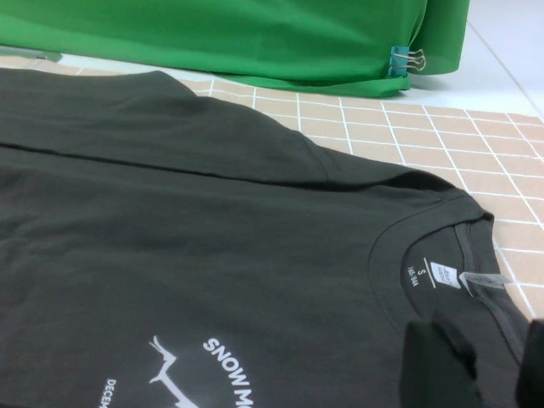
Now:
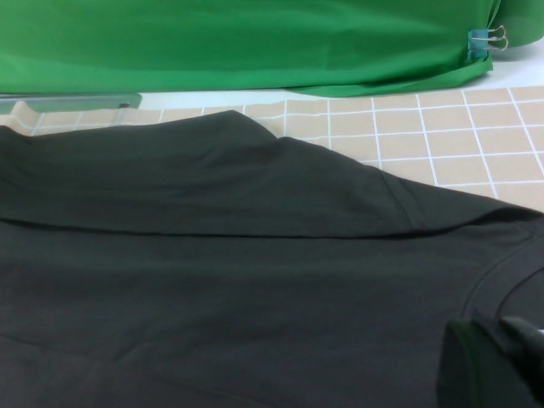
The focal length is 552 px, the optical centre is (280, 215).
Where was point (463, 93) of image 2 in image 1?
[382, 103]
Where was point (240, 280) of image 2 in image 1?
[139, 197]
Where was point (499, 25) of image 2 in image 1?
[418, 49]
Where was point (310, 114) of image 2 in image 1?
[235, 94]
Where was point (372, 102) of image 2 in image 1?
[297, 95]
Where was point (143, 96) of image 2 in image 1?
[64, 55]
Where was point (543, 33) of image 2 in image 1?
[455, 68]
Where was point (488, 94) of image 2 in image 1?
[404, 106]
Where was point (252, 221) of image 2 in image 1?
[161, 156]
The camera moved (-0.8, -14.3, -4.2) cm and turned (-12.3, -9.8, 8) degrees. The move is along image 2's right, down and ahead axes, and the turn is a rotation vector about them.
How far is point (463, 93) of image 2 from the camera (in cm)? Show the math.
Same point in image 1: (382, 103)
Lens distortion: small
With the camera's turn undone = (382, 103) rotated by (12.3, 9.8, -8) degrees = (468, -59)
Disparity in y = -59 - 93 = -152 px
Pixels from centre = -59 - 215 = -274 px
Depth = (focal length × move down - pixels from centre × move ahead) / disparity = (552 × (-14.3) - (-274) × (-4.2)) / (-152) = (-7893.6 - 1150.8) / (-152) = -9044.4 / (-152) = 59.5 cm
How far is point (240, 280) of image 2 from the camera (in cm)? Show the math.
Same point in image 1: (139, 197)
Lens distortion: small
With the camera's turn undone = (139, 197) rotated by (12.3, 9.8, -8) degrees = (224, 92)
Disparity in y = 92 - 280 = -188 px
Pixels from centre = 92 - 215 = -123 px
Depth = (focal length × move down - pixels from centre × move ahead) / disparity = (552 × (-14.3) - (-123) × (-4.2)) / (-188) = (-7893.6 - 516.6) / (-188) = -8410.2 / (-188) = 44.7 cm
